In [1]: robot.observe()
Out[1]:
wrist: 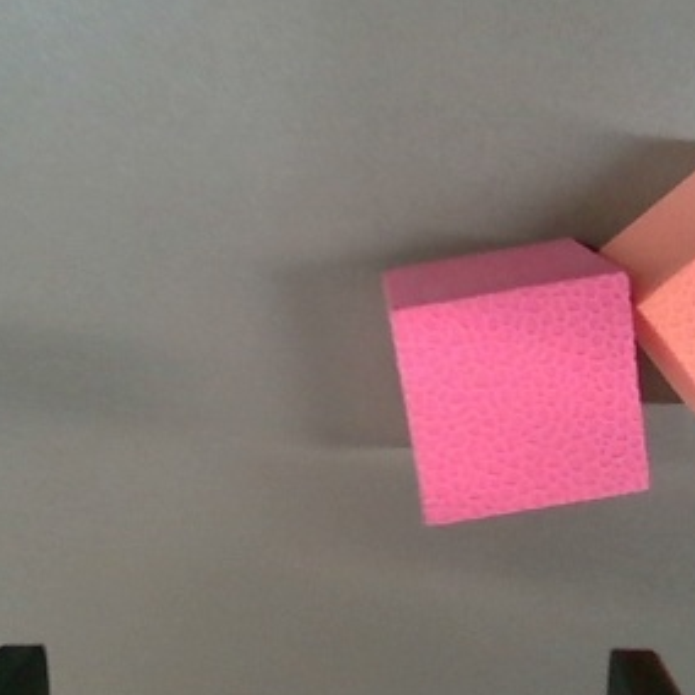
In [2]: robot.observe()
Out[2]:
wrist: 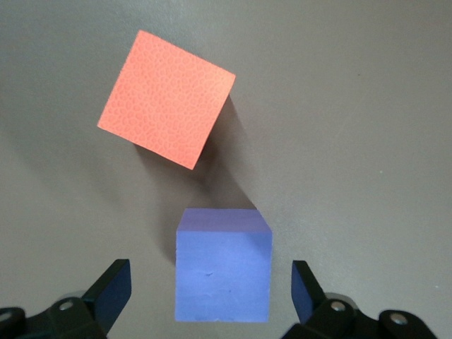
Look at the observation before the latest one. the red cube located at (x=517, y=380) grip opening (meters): 0.061
